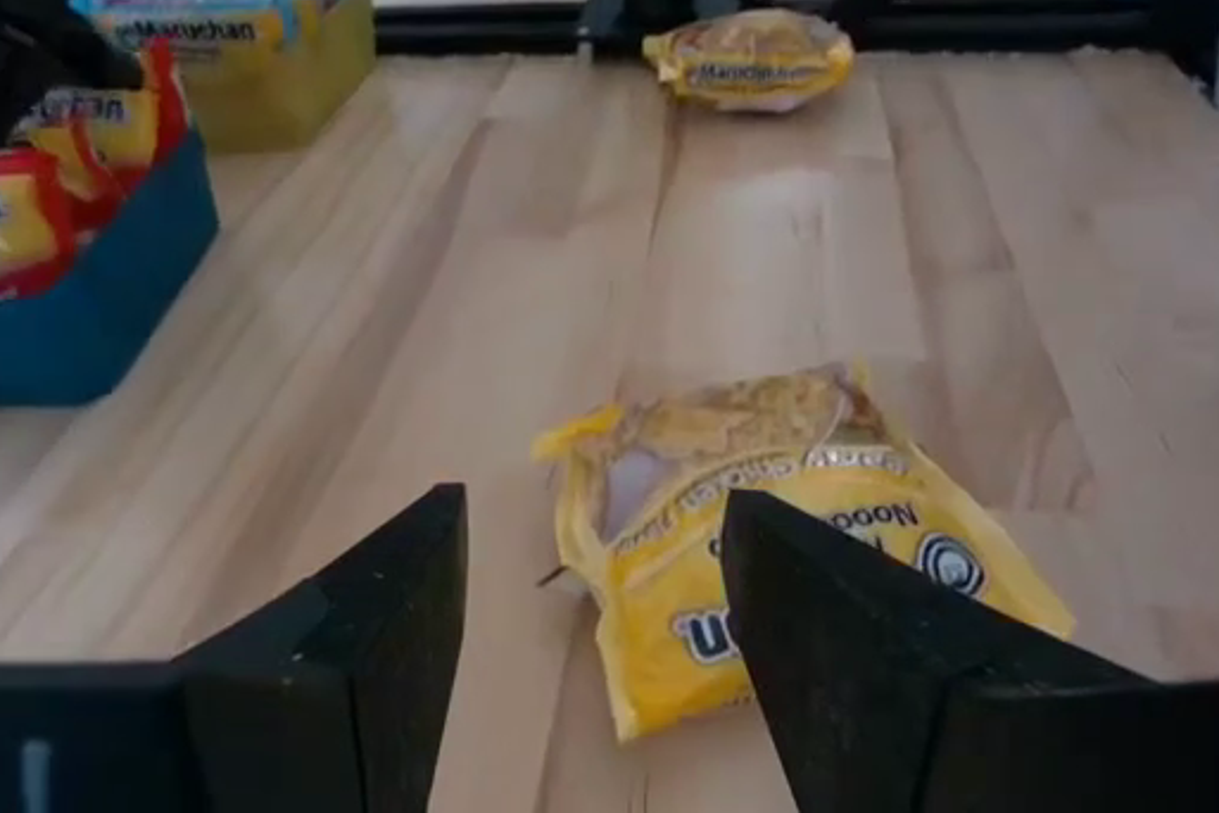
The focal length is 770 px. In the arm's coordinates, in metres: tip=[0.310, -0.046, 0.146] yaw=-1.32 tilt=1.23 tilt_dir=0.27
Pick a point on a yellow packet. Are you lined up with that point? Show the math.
Yellow packet: at (687, 564)
Where the gripper would land if lowered vertically: below the image
Offset right in the image ≈ 0.030 m
Offset up in the image ≈ 0.074 m
Image right, in the arm's axes = (cos(yaw), sin(yaw)) = (cos(-1.32), sin(-1.32)) = (0.248, -0.969)
Image up, in the arm's axes = (-sin(yaw), cos(yaw)) = (0.969, 0.248)
Move = offset right · image right + offset up · image up = 0.030 · (0.248, -0.969) + 0.074 · (0.969, 0.248) = (0.079, -0.011) m
Goal = tip + move = (0.310, -0.046) + (0.079, -0.011) = (0.389, -0.057) m
Distance to move = √(0.079² + (-0.011)²) = 0.080 m
Lined up (within 0.02 m)? 0.080 ≥ 0.02, so no
